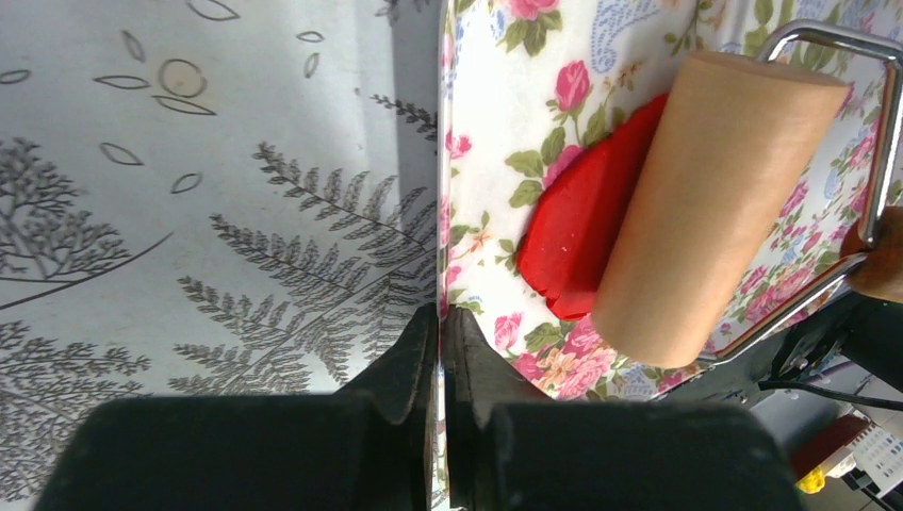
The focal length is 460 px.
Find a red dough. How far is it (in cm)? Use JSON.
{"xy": [581, 208], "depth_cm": 15.2}
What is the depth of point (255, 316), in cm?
12.3
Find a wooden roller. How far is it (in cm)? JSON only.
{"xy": [751, 109], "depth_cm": 11.6}
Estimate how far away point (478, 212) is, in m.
0.14
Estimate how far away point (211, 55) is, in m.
0.09
